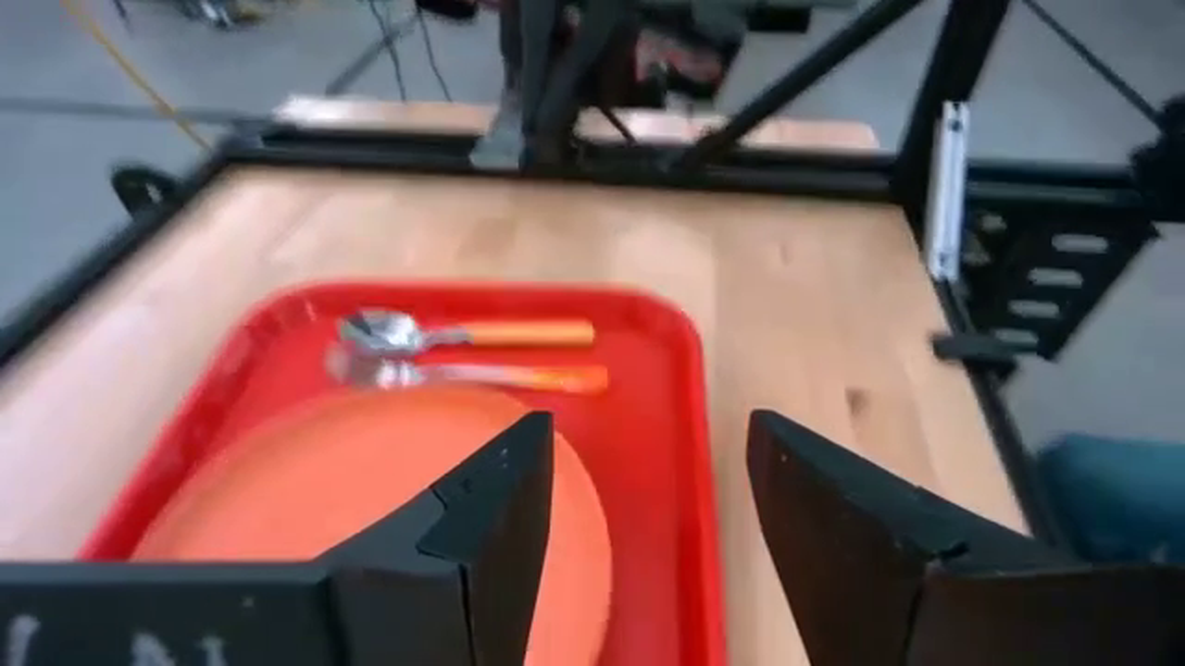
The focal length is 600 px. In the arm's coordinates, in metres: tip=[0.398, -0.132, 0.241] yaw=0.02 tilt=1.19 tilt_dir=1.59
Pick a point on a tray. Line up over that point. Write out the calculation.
Tray: pixel (658, 398)
Where the gripper would land: below the image
Error right in the image ≈ 0.033 m
Error up in the image ≈ 0.223 m
Image right, in the arm's axes = (cos(yaw), sin(yaw)) = (cos(0.02), sin(0.02)) = (1.000, 0.020)
Image up, in the arm's axes = (-sin(yaw), cos(yaw)) = (-0.020, 1.000)
Move = error right × image right + error up × image up = 0.033 × (1.000, 0.020) + 0.223 × (-0.020, 1.000) = (0.029, 0.224) m
Target = tip + move = (0.398, -0.132) + (0.029, 0.224) = (0.427, 0.092) m
Length of the move = √(0.029² + 0.224²) = 0.226 m
Lined up before the move (within 0.02 m)? 0.226 ≥ 0.02, so no
